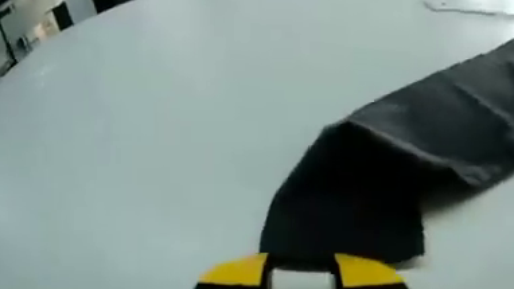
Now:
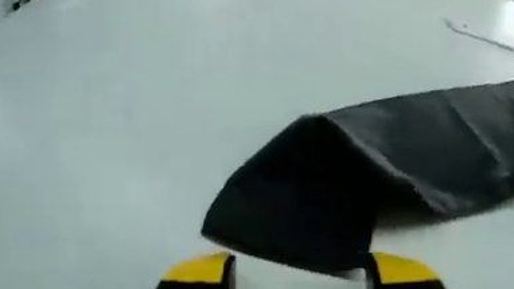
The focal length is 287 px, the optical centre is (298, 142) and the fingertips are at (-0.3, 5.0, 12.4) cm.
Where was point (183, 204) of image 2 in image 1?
[226, 236]
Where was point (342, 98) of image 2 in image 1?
[349, 102]
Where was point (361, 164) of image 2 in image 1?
[398, 159]
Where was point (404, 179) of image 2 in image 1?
[441, 163]
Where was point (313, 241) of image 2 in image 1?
[364, 242]
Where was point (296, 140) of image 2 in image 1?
[328, 149]
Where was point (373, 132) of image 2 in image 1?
[396, 127]
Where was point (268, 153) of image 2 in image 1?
[306, 168]
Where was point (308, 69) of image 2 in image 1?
[306, 81]
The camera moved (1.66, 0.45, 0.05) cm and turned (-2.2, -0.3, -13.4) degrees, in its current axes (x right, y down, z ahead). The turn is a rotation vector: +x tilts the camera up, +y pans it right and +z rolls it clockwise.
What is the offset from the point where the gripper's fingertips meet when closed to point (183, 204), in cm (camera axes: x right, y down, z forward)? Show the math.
In image 1: (226, 236)
Lens distortion: too large to triangulate
Estimated depth ≈ 15.9 cm
Right of the camera ≈ -6.8 cm
Down from the camera ≈ 3.7 cm
From the fingertips = (right, down, depth) - fingertips = (-6.8, 3.7, 15.9) - (-0.3, 5.0, 12.4) = (-6.5, -1.3, 3.5) cm
Between the fingers? no
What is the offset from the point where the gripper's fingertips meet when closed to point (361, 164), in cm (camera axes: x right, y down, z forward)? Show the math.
In image 1: (398, 159)
Lens distortion: too large to triangulate
Estimated depth ≈ 17.2 cm
Right of the camera = (x - centre x) × depth / focal length = (361 - 298) × 17.2 / 287 = 3.8 cm
Down from the camera = (y - centre y) × depth / focal length = (164 - 142) × 17.2 / 287 = 1.3 cm
From the fingertips = (right, down, depth) - fingertips = (3.8, 1.3, 17.2) - (-0.3, 5.0, 12.4) = (4.1, -3.7, 4.8) cm
Between the fingers? no
